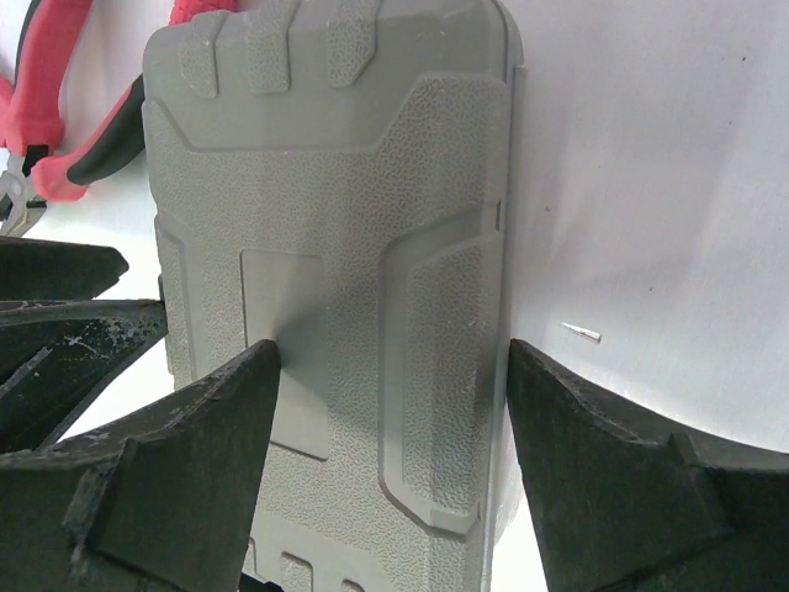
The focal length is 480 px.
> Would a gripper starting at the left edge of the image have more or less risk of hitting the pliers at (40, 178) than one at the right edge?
more
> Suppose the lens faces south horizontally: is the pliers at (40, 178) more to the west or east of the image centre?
east
